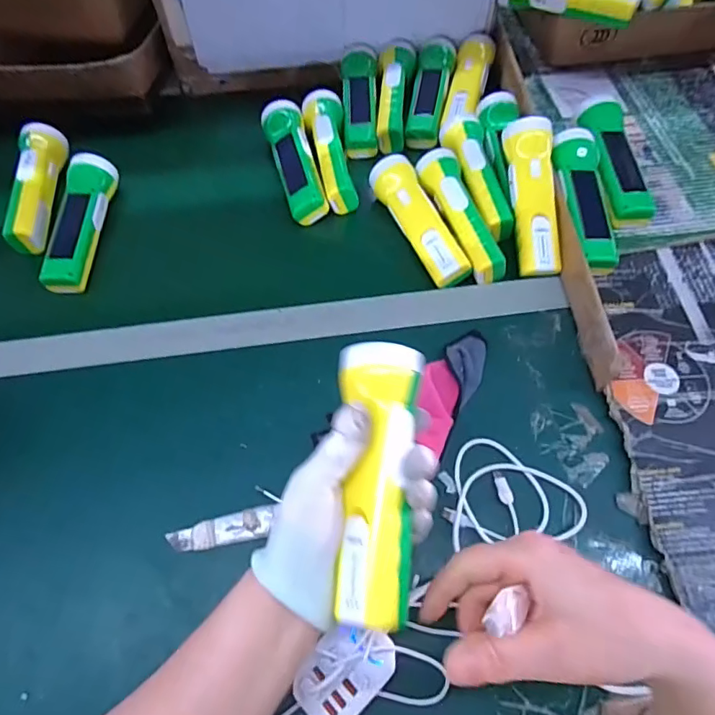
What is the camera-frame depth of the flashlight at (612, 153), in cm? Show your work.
Edges: (594, 97), (639, 225)
Actual size across the view ≈ 15.5 cm
Size in pixels = √((639 − 594)² + (225 − 97)²) = 136 px
Focal length ≈ 520 px
Depth = focal length × actual size ÷ size in pixels = 520 × 15.5 ÷ 136 = 59.3 cm
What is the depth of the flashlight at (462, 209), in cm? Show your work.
Edges: (429, 151), (493, 282)
Actual size across the view ≈ 16.3 cm
Size in pixels = √((493 − 429)² + (282 − 151)²) = 146 px
Depth = focal length × actual size ÷ size in pixels = 520 × 16.3 ÷ 146 = 58.1 cm
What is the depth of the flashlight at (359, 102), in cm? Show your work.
Edges: (358, 45), (359, 159)
Actual size across the view ≈ 15.3 cm
Size in pixels = √((359 − 358)² + (159 − 45)²) = 114 px
Depth = focal length × actual size ÷ size in pixels = 520 × 15.3 ÷ 114 = 69.8 cm
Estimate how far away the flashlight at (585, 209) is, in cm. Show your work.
Edges: (570, 128), (599, 274)
Actual size across the view ≈ 16.3 cm
Size in pixels = √((599 − 570)² + (274 − 128)²) = 149 px
Depth = focal length × actual size ÷ size in pixels = 520 × 16.3 ÷ 149 = 56.9 cm
